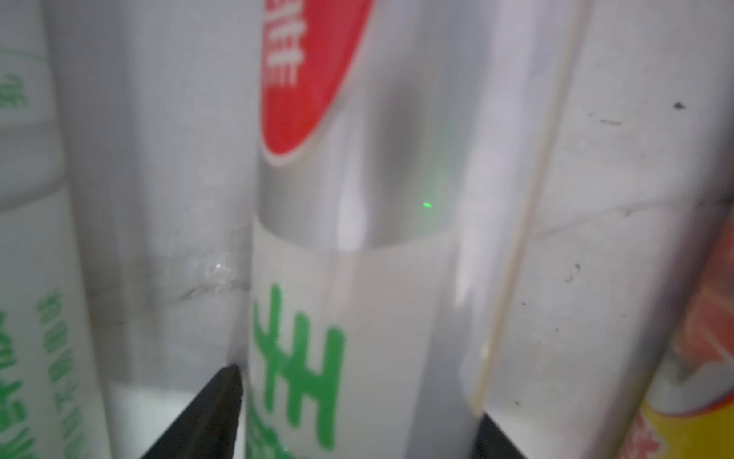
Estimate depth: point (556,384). 10.5cm
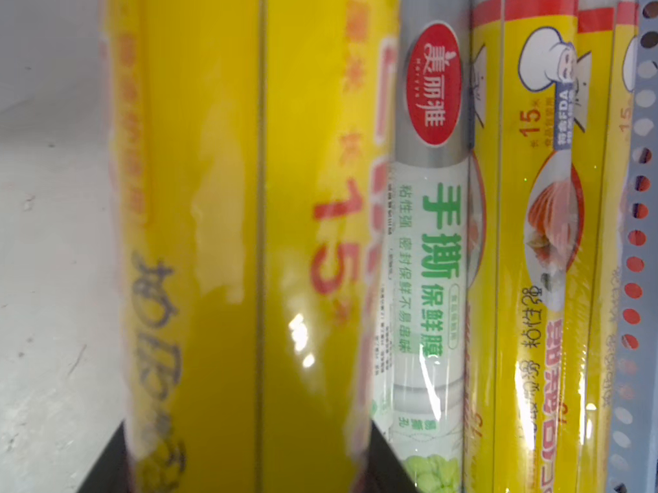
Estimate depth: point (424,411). 24.4cm
